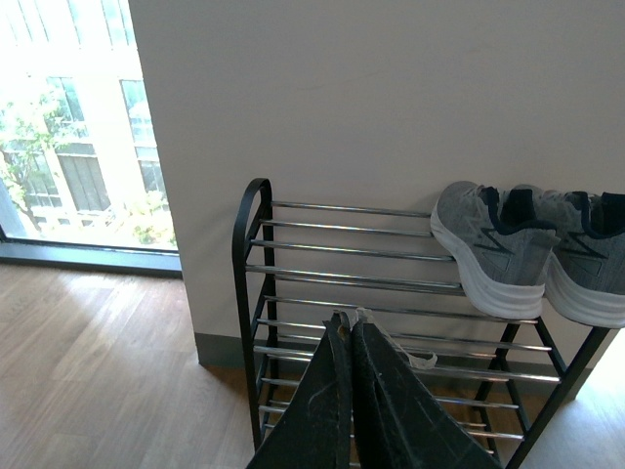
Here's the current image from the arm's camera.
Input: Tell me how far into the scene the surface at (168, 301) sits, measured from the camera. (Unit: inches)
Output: 44.6 in
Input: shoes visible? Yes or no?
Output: yes
